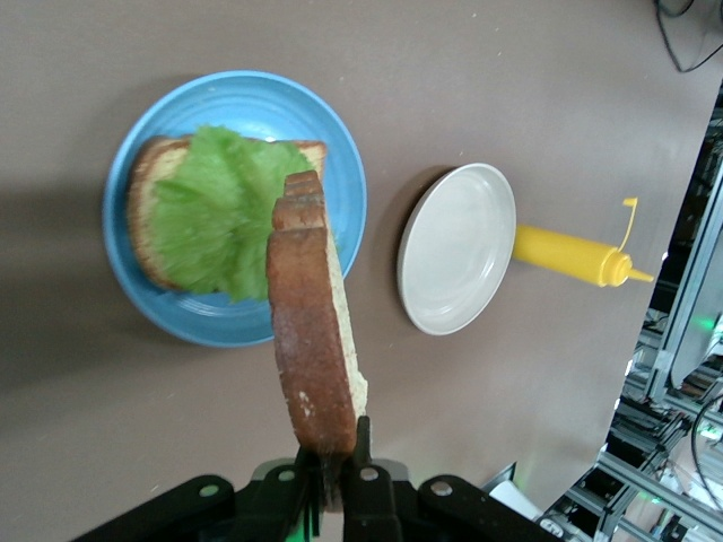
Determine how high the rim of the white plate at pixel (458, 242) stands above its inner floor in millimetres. 20
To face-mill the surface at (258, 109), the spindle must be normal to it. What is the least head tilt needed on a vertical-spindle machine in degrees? 18
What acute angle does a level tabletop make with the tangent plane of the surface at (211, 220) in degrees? 18
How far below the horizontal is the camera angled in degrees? 45
